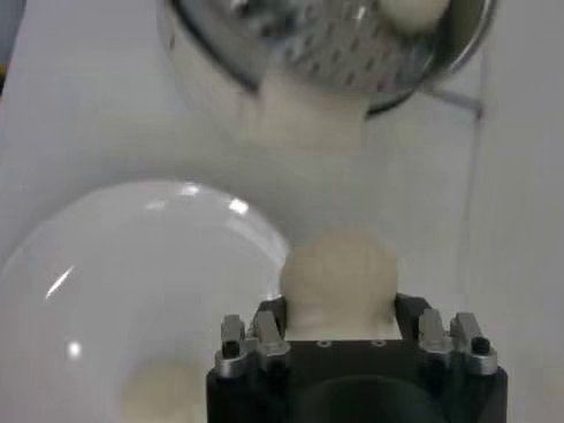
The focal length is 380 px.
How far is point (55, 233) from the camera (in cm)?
36.1
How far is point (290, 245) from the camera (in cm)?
47.6
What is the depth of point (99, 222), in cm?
37.9
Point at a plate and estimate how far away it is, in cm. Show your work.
Pixel: (157, 258)
Endpoints: (67, 208), (156, 359)
Apparent span = √((156 - 67)² + (359 - 208)²) = 175 px
Physical span ≈ 18.0 cm
Distance = focal length · physical span / apparent span = 380 · 18.0 / 175 = 39.1 cm
